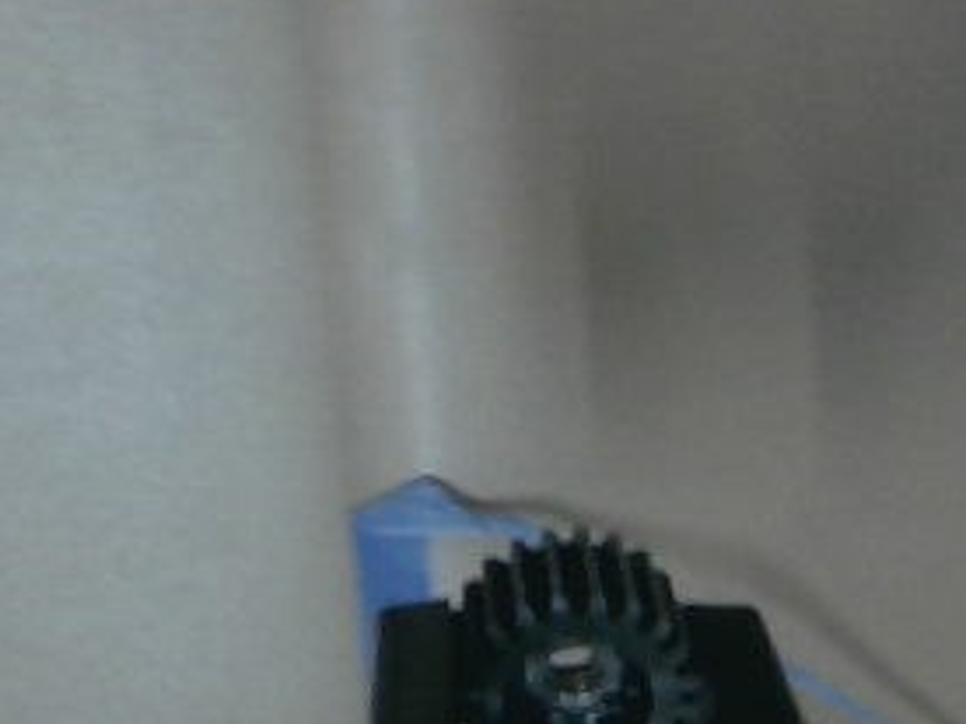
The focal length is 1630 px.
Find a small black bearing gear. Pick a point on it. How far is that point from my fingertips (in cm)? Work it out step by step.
Where the fingertips would meet: pixel (567, 708), depth ≈ 16.0 cm
Small black bearing gear: pixel (575, 648), depth ≈ 14.4 cm
Forward = object depth − fingertip depth = 14.4 − 16.0 = -1.6 cm
Right of the fingertips ≈ 0.0 cm
Down from the fingertips ≈ -1.1 cm
Total distance = √(forward² + right² + down²) = √((-1.6)² + 0.0² + (-1.1)²) = 1.9 cm
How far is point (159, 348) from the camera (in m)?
0.207
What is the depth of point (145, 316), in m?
0.207
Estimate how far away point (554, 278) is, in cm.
20.5
